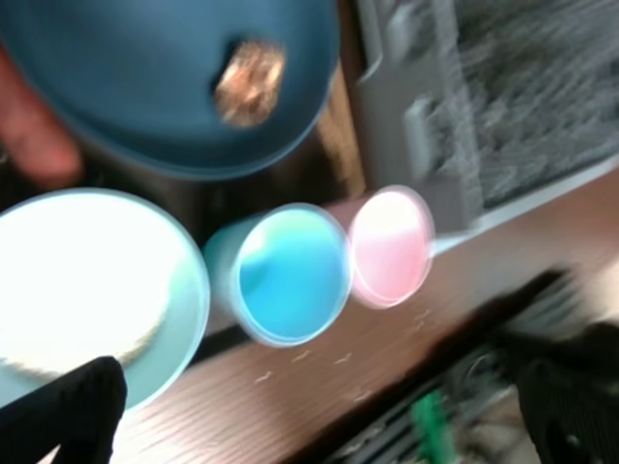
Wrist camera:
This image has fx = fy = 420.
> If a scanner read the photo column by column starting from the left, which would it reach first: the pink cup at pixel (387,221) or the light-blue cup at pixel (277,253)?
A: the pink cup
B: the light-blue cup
B
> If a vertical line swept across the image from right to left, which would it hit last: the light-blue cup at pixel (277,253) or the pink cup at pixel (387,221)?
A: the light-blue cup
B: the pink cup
A
